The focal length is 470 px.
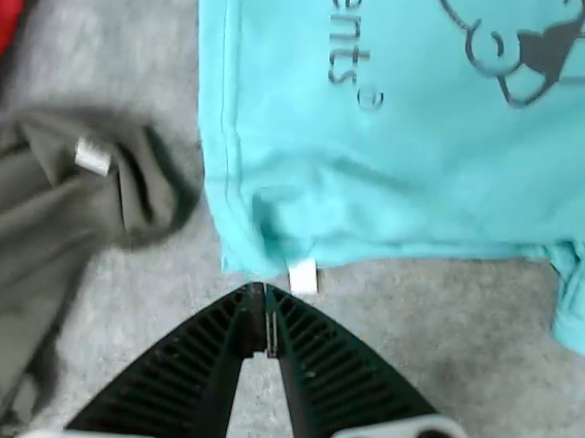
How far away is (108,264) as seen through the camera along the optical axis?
242 millimetres

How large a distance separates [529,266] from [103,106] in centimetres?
22.7

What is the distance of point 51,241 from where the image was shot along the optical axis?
0.21 m

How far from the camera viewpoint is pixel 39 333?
231 mm

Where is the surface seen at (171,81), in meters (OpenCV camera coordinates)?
(-0.057, -0.065, 0.220)

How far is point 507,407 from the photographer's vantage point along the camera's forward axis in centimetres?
26.7

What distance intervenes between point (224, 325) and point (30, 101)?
0.570 feet

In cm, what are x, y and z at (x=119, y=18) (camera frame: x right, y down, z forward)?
(-7.9, -9.1, 21.3)

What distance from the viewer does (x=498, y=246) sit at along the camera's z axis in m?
0.24

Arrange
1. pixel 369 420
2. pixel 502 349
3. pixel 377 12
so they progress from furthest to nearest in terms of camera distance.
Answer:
pixel 502 349
pixel 377 12
pixel 369 420

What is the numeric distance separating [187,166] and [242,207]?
3.7 centimetres

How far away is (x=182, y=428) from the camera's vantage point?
7.9 centimetres

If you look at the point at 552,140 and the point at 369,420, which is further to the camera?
the point at 552,140

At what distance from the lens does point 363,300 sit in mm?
250

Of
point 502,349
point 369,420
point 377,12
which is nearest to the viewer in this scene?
point 369,420

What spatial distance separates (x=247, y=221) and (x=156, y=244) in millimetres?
55

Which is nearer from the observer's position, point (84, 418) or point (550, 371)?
point (84, 418)

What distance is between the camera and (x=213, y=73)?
0.21m

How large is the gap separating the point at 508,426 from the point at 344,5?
242 mm

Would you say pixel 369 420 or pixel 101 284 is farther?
pixel 101 284

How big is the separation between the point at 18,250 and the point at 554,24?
10.12 inches

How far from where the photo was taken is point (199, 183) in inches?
9.14

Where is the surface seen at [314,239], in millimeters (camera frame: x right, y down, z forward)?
(11, 10, 231)
